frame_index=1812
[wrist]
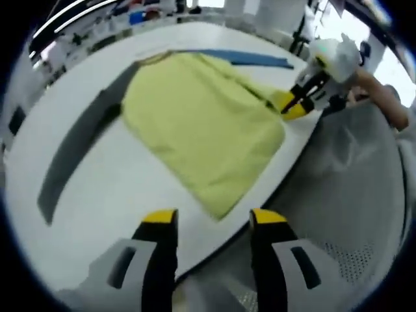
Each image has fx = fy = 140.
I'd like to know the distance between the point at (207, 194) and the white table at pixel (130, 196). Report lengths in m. 0.099 m
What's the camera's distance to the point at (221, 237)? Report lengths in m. 0.135 m
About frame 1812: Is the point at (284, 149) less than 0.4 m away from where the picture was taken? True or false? true
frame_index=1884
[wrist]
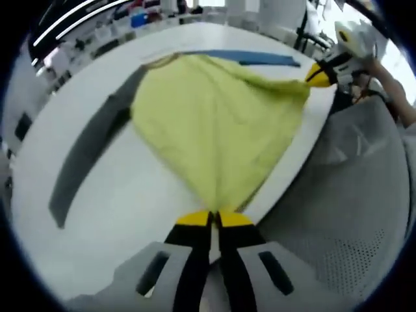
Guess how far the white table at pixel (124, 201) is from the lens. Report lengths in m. 0.153 m
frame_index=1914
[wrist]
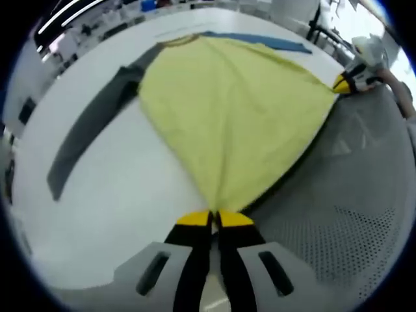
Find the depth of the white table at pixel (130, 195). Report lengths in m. 0.139 m
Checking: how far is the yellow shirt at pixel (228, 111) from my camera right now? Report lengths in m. 0.180 m
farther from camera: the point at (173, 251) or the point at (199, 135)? the point at (199, 135)
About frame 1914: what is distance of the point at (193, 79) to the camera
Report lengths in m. 0.213 m
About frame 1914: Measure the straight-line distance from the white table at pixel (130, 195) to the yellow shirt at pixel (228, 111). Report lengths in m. 0.165 m
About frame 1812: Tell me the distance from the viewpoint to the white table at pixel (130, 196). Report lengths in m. 0.146 m
